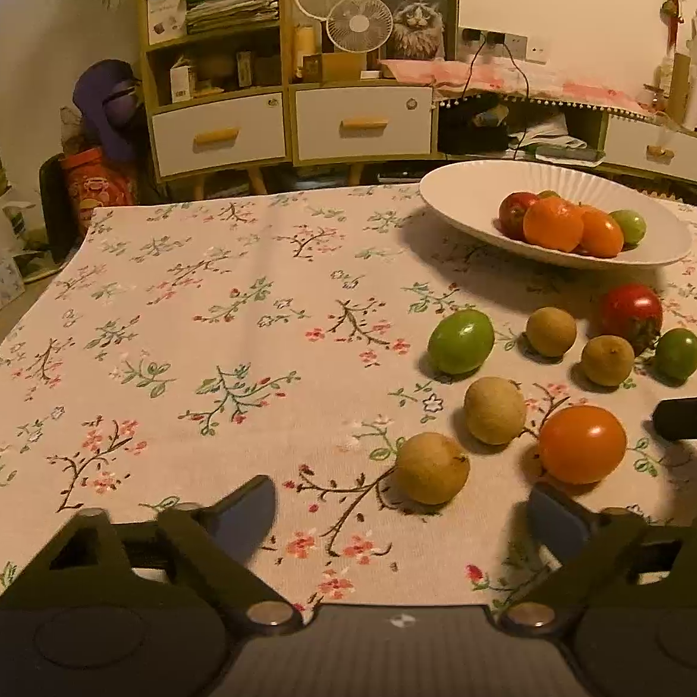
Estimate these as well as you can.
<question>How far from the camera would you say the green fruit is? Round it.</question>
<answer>20 centimeters.</answer>
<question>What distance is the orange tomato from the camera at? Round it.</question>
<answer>15 centimeters.</answer>
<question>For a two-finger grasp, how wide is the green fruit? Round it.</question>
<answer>3 centimeters.</answer>
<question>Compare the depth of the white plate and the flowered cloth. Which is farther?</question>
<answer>The white plate.</answer>
